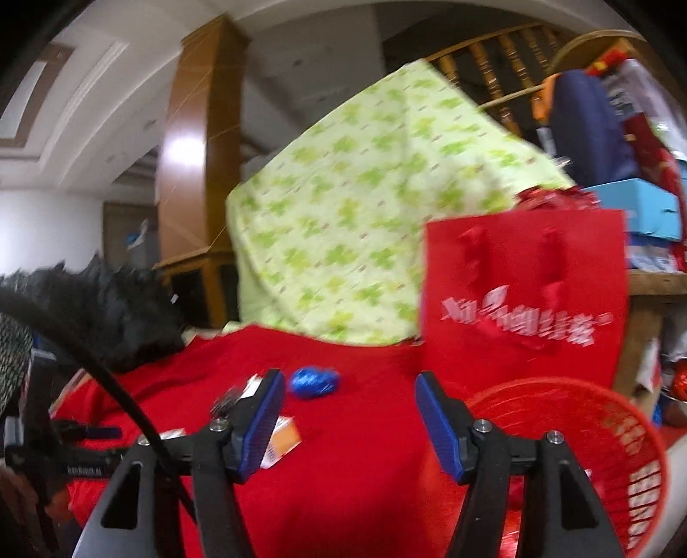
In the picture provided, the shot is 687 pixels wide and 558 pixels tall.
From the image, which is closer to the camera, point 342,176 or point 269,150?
point 342,176

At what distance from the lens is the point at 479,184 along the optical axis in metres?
0.61

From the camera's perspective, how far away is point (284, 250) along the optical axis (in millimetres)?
1168

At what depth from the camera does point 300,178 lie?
1.15m

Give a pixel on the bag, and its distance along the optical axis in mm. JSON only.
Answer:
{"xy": [523, 292], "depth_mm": 302}

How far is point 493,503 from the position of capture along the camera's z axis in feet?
0.14

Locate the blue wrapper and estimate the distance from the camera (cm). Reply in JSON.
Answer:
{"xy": [316, 381], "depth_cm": 51.8}

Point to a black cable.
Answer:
(108, 374)

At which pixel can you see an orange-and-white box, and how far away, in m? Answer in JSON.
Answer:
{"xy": [284, 438], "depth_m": 0.351}

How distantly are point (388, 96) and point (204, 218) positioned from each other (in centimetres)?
108.4

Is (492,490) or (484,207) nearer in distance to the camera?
(492,490)

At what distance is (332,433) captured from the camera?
40.8cm

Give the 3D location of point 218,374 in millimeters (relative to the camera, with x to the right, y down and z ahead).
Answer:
(-392, 217, 716)

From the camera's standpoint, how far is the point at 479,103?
3.205ft

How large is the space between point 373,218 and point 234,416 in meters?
1.10

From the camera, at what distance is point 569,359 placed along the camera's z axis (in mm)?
247

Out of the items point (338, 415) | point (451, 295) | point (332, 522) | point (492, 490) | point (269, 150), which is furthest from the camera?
point (269, 150)

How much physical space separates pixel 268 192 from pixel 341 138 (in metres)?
0.45

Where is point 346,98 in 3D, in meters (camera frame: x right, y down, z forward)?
(-0.021, -2.632, 2.640)

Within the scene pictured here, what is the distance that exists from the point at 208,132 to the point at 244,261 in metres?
0.74

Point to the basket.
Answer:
(601,429)

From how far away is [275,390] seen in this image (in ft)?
0.33
